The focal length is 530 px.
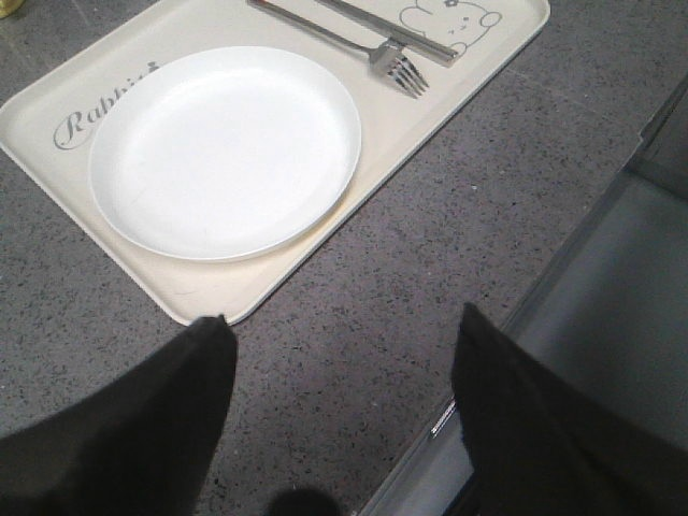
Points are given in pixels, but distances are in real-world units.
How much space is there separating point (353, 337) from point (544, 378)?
22.1cm

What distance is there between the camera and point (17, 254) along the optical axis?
0.346 m

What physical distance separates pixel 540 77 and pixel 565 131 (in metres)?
0.053

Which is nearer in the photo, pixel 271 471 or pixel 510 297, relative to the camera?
pixel 271 471

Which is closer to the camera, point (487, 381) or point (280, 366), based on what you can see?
point (487, 381)

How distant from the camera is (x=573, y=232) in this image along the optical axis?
0.330 meters

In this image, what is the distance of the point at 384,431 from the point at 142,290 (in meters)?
0.168

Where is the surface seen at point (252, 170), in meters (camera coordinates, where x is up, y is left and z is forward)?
(0.044, 0.064, 0.365)

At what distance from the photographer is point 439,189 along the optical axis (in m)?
0.352

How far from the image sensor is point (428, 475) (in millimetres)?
278

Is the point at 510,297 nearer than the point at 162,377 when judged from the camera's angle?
No

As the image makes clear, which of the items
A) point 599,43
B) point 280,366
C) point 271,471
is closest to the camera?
point 271,471

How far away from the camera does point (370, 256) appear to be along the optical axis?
33.0cm

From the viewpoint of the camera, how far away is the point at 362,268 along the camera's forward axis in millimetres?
326

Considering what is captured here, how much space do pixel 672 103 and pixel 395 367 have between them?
289 mm

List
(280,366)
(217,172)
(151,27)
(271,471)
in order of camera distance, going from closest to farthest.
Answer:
1. (271,471)
2. (280,366)
3. (217,172)
4. (151,27)

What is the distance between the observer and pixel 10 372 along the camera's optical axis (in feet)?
1.006

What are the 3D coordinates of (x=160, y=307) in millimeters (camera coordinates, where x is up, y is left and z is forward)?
(-45, 112, 321)

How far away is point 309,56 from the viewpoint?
0.422 m

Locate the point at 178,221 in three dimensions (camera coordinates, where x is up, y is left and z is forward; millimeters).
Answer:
(8, 109, 346)

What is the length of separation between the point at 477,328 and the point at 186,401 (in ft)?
0.192

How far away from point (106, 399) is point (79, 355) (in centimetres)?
26.3

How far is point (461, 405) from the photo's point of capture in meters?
0.115
